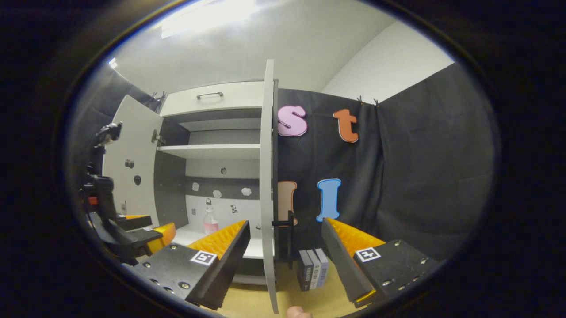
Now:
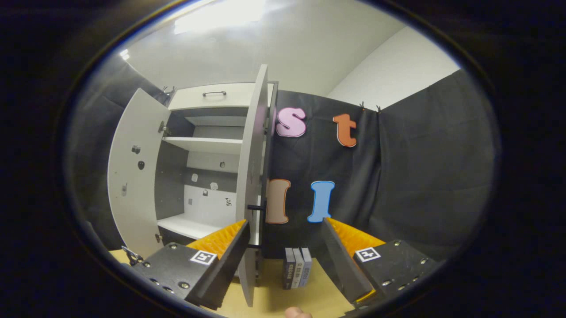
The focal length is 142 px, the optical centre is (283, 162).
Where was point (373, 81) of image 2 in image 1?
[367, 75]
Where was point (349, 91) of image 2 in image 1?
[344, 86]
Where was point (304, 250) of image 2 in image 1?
[318, 251]
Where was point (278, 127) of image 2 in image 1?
[279, 127]
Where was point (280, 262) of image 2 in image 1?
[295, 264]
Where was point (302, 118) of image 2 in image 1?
[303, 116]
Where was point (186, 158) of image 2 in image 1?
[184, 167]
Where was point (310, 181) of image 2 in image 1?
[317, 180]
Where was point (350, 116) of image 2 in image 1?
[350, 111]
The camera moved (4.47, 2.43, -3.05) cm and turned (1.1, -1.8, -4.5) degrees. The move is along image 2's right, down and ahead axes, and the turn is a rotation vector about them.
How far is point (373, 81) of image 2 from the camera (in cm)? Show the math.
In image 1: (367, 75)
Lens distortion: too large to triangulate
Depth: about 109.4 cm
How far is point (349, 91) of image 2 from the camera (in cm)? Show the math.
In image 1: (344, 86)
Lens distortion: too large to triangulate
Depth: about 155.4 cm
